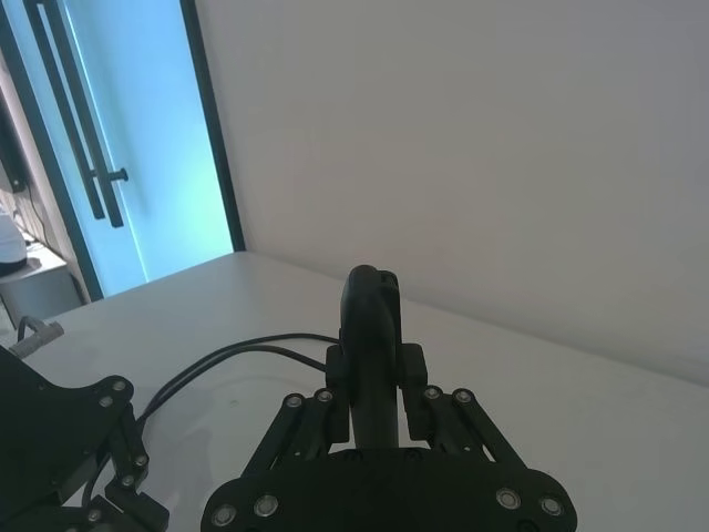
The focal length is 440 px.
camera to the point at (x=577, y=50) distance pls 14.0 in
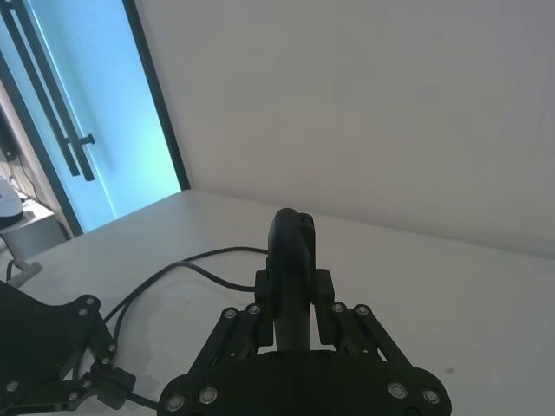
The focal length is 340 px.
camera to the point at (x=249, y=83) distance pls 22.2 in
